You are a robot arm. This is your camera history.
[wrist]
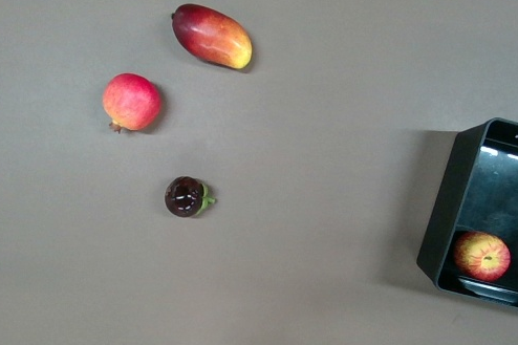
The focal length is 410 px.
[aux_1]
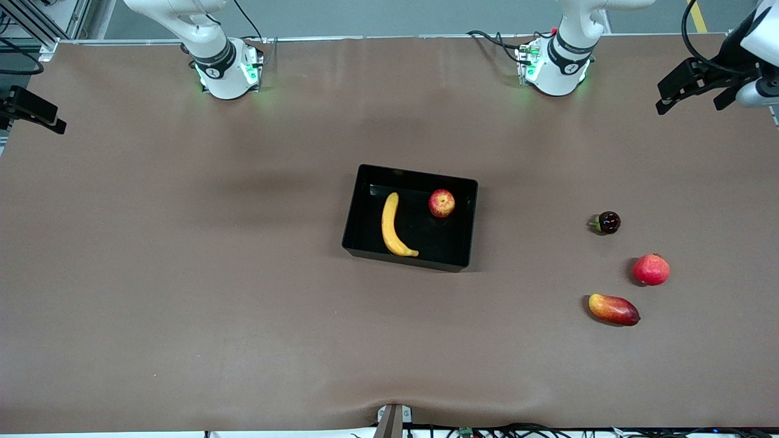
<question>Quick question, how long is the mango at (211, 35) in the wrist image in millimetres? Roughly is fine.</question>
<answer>122 mm</answer>
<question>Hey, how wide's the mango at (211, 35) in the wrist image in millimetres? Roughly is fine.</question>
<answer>65 mm</answer>
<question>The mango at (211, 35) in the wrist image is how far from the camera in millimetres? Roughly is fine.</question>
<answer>557 mm</answer>
